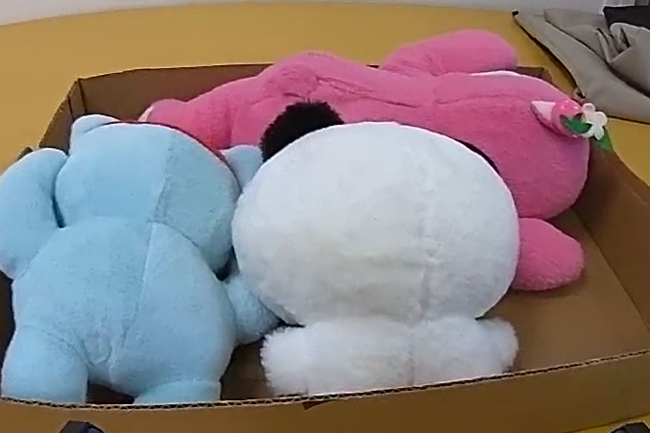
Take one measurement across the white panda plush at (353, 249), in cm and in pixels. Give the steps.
Real size ≈ 15.8 cm
Endpoints: (234, 249), (517, 249)
Size in pixels = 517 - 234 = 283 px
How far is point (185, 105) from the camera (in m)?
0.474
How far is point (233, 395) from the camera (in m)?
0.344
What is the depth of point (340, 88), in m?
0.417
